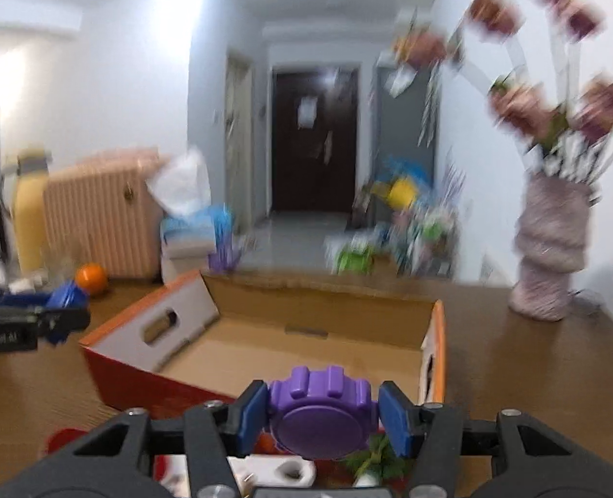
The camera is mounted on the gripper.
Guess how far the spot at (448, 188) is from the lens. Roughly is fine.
7 ft, roughly.
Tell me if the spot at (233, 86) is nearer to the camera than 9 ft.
no
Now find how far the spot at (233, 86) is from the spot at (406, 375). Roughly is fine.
~13 ft
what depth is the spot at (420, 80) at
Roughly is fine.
The depth is 9 ft.
